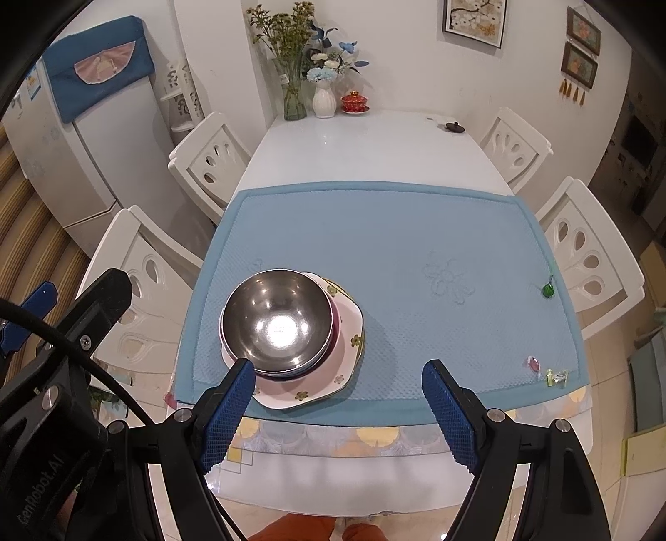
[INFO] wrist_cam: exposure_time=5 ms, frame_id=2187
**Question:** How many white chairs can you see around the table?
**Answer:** There are four white chairs around the table.

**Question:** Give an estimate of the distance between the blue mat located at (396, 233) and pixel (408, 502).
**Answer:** Approximately 458 mm.

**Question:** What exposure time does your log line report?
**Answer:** 5 ms

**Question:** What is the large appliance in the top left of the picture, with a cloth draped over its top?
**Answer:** A white refrigerator

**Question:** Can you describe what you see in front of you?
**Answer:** A white dining table with chairs around it is partly covered by a blue mat, with a metal bowl stacked on a flowered plate near my gripper and vases of flowers at the far end.

